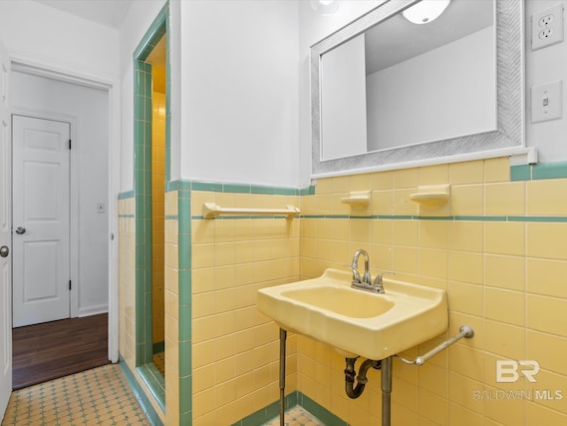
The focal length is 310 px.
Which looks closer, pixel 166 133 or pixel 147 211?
pixel 166 133

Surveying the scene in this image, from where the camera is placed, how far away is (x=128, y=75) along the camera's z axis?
210 cm

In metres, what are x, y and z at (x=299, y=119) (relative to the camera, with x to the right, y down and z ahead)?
(0.09, -0.53, 1.76)

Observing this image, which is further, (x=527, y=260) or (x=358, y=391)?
(x=358, y=391)

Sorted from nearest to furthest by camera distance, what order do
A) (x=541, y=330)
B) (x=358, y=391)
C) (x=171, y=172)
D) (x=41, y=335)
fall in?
1. (x=541, y=330)
2. (x=358, y=391)
3. (x=171, y=172)
4. (x=41, y=335)

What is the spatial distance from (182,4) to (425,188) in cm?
128

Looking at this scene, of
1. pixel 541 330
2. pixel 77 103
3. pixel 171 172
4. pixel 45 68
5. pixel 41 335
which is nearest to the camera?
pixel 541 330

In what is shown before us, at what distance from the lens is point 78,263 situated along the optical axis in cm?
318

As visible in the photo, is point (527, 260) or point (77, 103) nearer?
point (527, 260)

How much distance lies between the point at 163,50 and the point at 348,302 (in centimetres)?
178

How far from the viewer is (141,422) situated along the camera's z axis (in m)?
1.60

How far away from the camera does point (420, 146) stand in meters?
1.22

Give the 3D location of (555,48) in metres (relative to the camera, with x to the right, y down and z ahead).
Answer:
(0.79, -0.48, 0.91)

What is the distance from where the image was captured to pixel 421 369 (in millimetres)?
1226

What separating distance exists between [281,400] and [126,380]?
1260mm

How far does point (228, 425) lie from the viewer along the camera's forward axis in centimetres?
146

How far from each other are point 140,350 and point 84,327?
1355mm

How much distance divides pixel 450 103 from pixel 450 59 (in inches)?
6.7

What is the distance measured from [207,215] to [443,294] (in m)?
1.00

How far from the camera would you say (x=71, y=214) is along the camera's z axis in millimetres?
3154

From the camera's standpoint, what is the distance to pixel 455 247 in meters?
1.12

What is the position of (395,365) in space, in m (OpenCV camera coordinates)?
(0.47, 0.64, 1.31)

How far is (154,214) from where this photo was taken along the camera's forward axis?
2.34 meters
